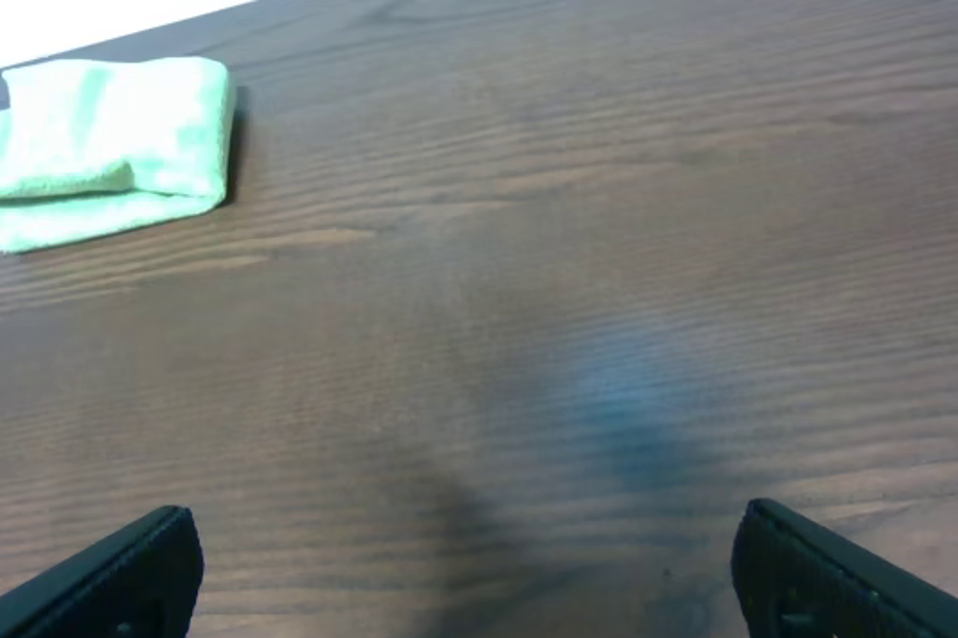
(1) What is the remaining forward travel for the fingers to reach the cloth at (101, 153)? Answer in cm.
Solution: 28.2 cm
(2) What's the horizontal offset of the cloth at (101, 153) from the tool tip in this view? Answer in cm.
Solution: 21.0 cm to the left
